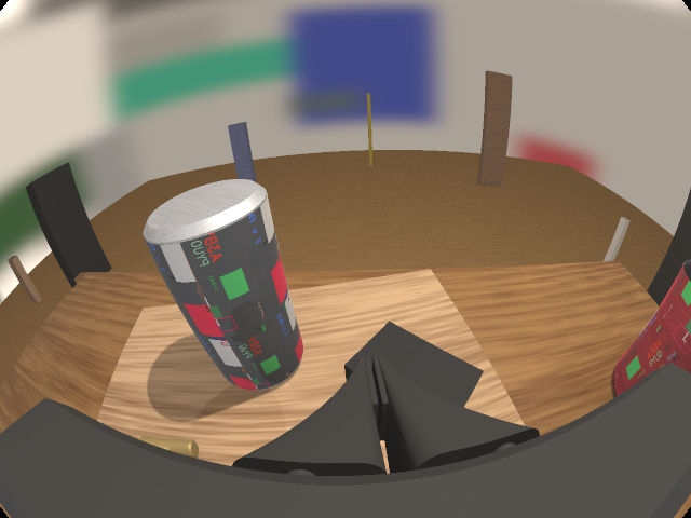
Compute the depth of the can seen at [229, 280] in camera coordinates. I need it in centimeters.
The can seen at [229, 280] sits about 10.6 cm away.
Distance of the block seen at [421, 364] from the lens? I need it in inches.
5.3 in from the camera.
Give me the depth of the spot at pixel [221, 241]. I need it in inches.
Close to 3.8 in.
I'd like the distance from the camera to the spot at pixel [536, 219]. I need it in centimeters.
Looks like 189.8 cm.
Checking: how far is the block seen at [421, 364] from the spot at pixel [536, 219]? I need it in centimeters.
Somewhere around 244.2 cm.
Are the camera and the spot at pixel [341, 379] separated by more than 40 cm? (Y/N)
N.
